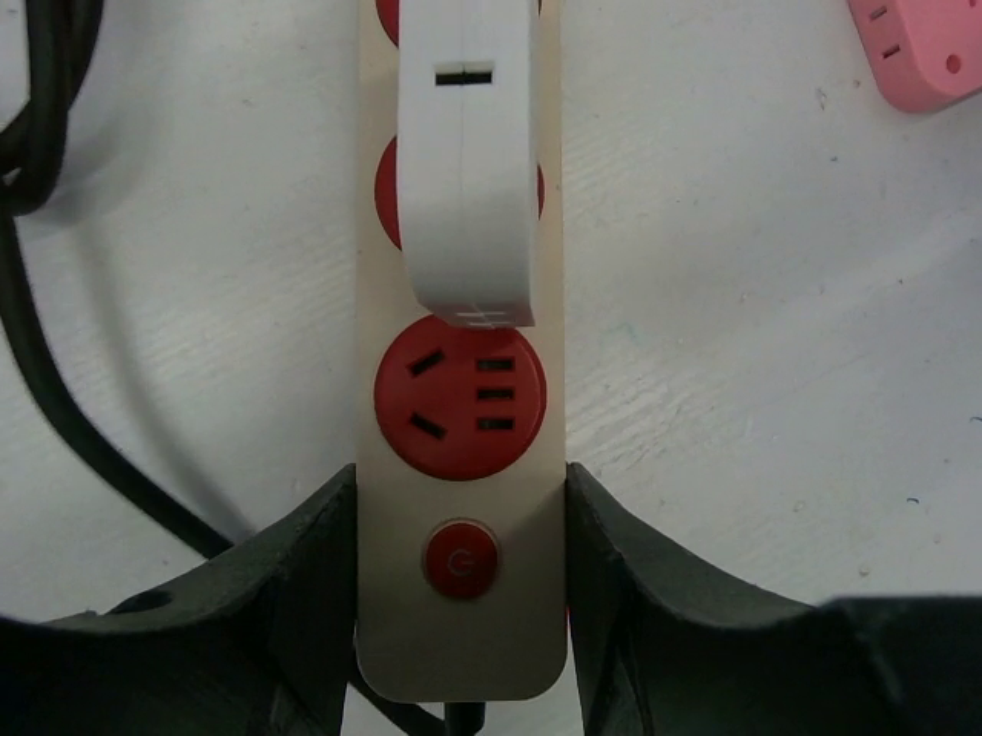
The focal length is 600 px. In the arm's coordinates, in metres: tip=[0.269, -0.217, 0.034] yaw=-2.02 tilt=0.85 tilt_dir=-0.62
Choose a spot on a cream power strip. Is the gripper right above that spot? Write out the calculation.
Cream power strip: pixel (462, 417)
Going straight down, the gripper lands at: (467, 471)
Error right in the picture ≈ -0.004 m
Error up in the picture ≈ 0.015 m
Picture right, in the arm's axes = (cos(yaw), sin(yaw)) = (cos(-2.02), sin(-2.02)) = (-0.434, -0.901)
Picture up, in the arm's axes = (-sin(yaw), cos(yaw)) = (0.901, -0.434)
Move = error right × picture right + error up × picture up = -0.004 × (-0.434, -0.901) + 0.015 × (0.901, -0.434) = (0.015, -0.003) m
Target = tip + move = (0.269, -0.217) + (0.015, -0.003) = (0.284, -0.220) m
Length of the move = √(0.015² + (-0.003)²) = 0.015 m
Lined up (within 0.02 m)? 0.015 < 0.02, so yes
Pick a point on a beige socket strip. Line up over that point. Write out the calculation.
Beige socket strip: pixel (431, 647)
Going straight down, the gripper lands at: (467, 471)
Error right in the picture ≈ -0.010 m
Error up in the picture ≈ -0.034 m
Picture right, in the arm's axes = (cos(yaw), sin(yaw)) = (cos(-2.02), sin(-2.02)) = (-0.434, -0.901)
Picture up, in the arm's axes = (-sin(yaw), cos(yaw)) = (0.901, -0.434)
Move = error right × picture right + error up × picture up = -0.010 × (-0.434, -0.901) + (-0.034) × (0.901, -0.434) = (-0.026, 0.024) m
Target = tip + move = (0.269, -0.217) + (-0.026, 0.024) = (0.243, -0.193) m
Length of the move = √((-0.026)² + 0.024²) = 0.035 m
Already lined up (within 0.02 m)? 0.035 ≥ 0.02, so no
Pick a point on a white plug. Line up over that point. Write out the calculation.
White plug: pixel (465, 180)
Going straight down, the gripper lands at: (467, 471)
Error right in the picture ≈ -0.010 m
Error up in the picture ≈ 0.052 m
Picture right, in the arm's axes = (cos(yaw), sin(yaw)) = (cos(-2.02), sin(-2.02)) = (-0.434, -0.901)
Picture up, in the arm's axes = (-sin(yaw), cos(yaw)) = (0.901, -0.434)
Move = error right × picture right + error up × picture up = -0.010 × (-0.434, -0.901) + 0.052 × (0.901, -0.434) = (0.051, -0.014) m
Target = tip + move = (0.269, -0.217) + (0.051, -0.014) = (0.320, -0.231) m
Length of the move = √(0.051² + (-0.014)²) = 0.053 m
Already lined up (within 0.02 m)? 0.053 ≥ 0.02, so no
